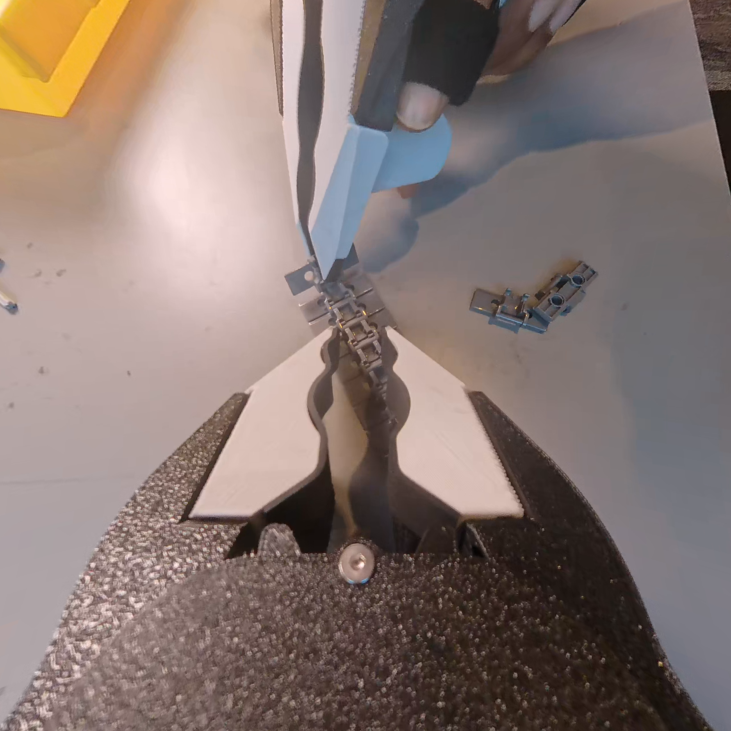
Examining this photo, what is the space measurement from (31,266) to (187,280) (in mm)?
87

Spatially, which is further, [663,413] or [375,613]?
[663,413]

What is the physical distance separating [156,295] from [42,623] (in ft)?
0.482

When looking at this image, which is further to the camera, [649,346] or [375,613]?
[649,346]

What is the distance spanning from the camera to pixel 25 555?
134 millimetres

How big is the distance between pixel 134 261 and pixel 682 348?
28.4 centimetres

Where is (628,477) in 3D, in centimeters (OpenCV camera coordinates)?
(11.5, 4.9, 13.8)

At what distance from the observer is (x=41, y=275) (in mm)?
168

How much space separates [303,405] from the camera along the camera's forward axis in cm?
9.1

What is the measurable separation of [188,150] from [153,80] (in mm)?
65

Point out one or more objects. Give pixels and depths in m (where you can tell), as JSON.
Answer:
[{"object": "table", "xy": [154, 192], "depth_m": 0.181}, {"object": "grey track chain", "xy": [348, 309]}]

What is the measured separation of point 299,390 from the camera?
0.097 m

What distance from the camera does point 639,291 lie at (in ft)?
0.527

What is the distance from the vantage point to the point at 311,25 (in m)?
0.107

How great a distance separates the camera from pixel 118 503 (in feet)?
0.457

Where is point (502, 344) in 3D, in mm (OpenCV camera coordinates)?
(68, -11, 155)

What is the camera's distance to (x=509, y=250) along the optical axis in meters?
0.168

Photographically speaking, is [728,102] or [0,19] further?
[728,102]
